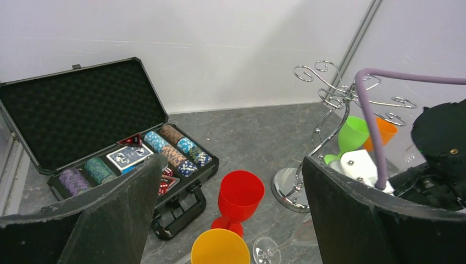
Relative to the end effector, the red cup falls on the right.
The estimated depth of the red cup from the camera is 0.482 m.
